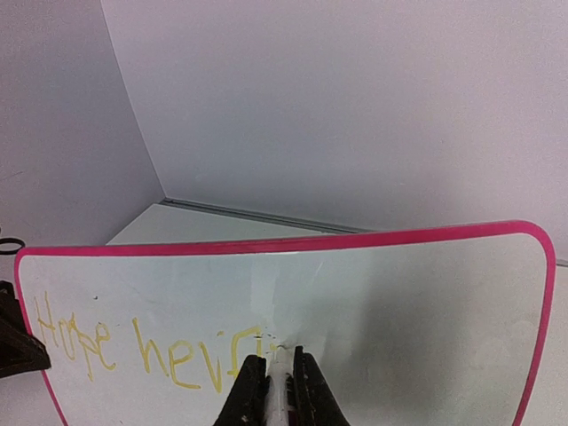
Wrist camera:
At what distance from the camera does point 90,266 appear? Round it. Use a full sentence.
In camera coordinates, point 90,266 has a depth of 14 cm.

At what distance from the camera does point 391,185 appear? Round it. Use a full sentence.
In camera coordinates, point 391,185 has a depth of 49 cm.

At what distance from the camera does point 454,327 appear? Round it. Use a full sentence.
In camera coordinates, point 454,327 has a depth of 12 cm.

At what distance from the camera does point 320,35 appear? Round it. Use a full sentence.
In camera coordinates, point 320,35 has a depth of 40 cm.

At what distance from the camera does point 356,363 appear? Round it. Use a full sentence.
In camera coordinates, point 356,363 has a depth of 13 cm.

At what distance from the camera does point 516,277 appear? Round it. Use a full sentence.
In camera coordinates, point 516,277 has a depth of 11 cm.

